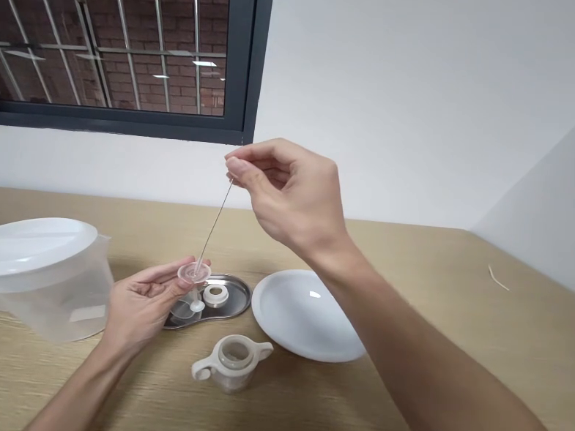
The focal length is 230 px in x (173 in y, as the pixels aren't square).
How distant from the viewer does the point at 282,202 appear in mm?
162

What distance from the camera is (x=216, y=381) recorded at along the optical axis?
0.862 ft

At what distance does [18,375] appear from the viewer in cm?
21.6

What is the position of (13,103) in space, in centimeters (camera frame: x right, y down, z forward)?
(-87.2, -47.7, 60.2)

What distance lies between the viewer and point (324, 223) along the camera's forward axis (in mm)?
162

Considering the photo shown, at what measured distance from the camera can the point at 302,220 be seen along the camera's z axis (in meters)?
0.160

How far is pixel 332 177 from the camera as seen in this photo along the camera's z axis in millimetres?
163

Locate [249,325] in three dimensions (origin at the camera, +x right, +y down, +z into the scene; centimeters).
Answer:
(-6.4, 24.6, 36.1)

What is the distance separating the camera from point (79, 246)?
0.215 metres

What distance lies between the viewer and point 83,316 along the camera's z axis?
30.6cm

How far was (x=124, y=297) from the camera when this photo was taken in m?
0.201

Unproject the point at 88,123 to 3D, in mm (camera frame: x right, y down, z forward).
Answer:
(-658, -406, 668)
